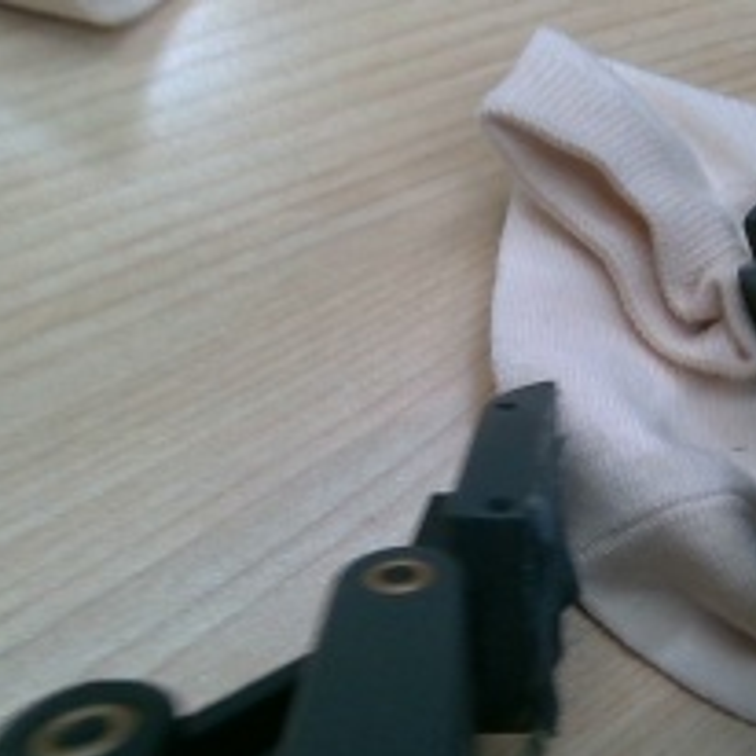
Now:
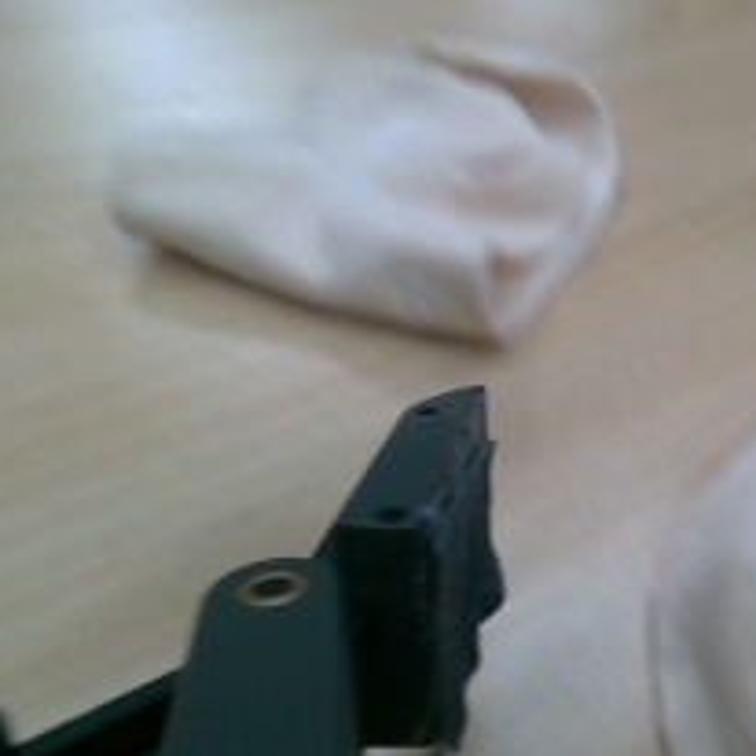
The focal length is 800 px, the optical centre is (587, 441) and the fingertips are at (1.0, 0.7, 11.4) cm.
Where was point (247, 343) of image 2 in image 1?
out of view
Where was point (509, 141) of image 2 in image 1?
out of view
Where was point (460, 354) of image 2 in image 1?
[58, 36]
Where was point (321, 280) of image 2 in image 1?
out of view
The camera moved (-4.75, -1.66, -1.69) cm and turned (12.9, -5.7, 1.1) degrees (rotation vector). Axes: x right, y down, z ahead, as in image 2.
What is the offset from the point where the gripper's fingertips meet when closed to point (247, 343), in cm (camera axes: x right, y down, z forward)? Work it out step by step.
Match in image 1: out of view, so can't triangulate
Depth by eye ~ 15.8 cm
Right of the camera = (x - centre x) * depth / focal length = (247 - 587) * 15.8 / 800 = -6.7 cm
Down from the camera = (y - centre y) * depth / focal length = (343 - 441) * 15.8 / 800 = -1.9 cm
From the fingertips = (right, down, depth) - fingertips = (-6.7, -1.9, 15.8) - (1.0, 0.7, 11.4) = (-7.7, -2.6, 4.4) cm
Is that point where the fingertips would close? no
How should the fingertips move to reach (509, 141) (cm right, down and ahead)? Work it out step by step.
Match in image 1: out of view, so can't triangulate
Depth by eye ~ 19.0 cm
Right of the camera = (x - centre x) * depth / focal length = (509 - 587) * 19.0 / 800 = -1.9 cm
Down from the camera = (y - centre y) * depth / focal length = (141 - 441) * 19.0 / 800 = -7.1 cm
From the fingertips = (right, down, depth) - fingertips = (-1.9, -7.1, 19.0) - (1.0, 0.7, 11.4) = (-2.9, -7.8, 7.6) cm
Is that point where the fingertips would close? no
